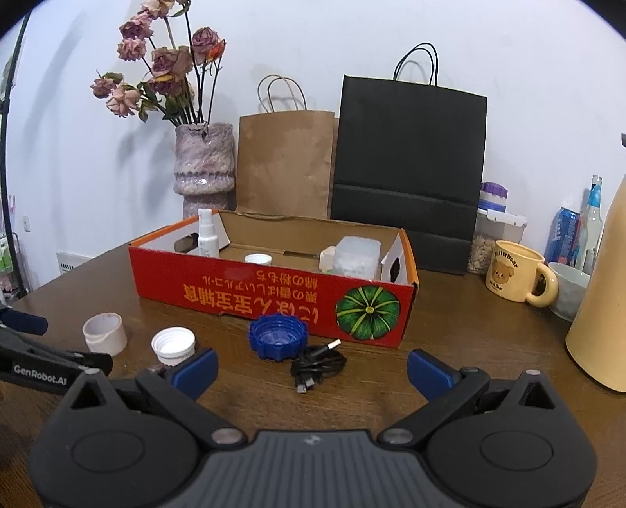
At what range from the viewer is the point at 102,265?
42.7 centimetres

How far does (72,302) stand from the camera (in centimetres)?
30.4

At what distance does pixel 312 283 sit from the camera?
0.266 metres

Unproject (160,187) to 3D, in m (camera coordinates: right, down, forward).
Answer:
(-0.418, -0.260, 0.684)

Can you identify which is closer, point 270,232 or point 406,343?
point 406,343

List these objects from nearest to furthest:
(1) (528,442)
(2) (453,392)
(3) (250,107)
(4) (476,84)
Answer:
1. (1) (528,442)
2. (2) (453,392)
3. (4) (476,84)
4. (3) (250,107)

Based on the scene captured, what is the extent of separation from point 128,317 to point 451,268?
507mm

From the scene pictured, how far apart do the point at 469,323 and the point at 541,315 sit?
0.525 feet

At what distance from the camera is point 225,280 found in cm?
28.7

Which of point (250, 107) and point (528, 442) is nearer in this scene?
point (528, 442)

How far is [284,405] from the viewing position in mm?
206

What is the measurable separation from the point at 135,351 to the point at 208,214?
202 millimetres

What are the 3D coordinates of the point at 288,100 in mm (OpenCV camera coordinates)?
(-54, -392, 535)

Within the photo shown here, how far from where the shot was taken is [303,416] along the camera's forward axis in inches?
7.78

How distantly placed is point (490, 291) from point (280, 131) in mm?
485

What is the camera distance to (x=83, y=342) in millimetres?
236

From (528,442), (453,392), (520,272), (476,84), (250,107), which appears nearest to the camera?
(528,442)

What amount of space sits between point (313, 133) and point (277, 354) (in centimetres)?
43.2

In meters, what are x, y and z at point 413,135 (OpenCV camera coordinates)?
(0.165, -0.245, 0.418)

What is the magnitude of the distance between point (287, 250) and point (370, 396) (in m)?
0.339

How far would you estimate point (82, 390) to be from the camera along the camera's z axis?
0.203 ft

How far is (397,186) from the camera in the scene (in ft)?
1.502
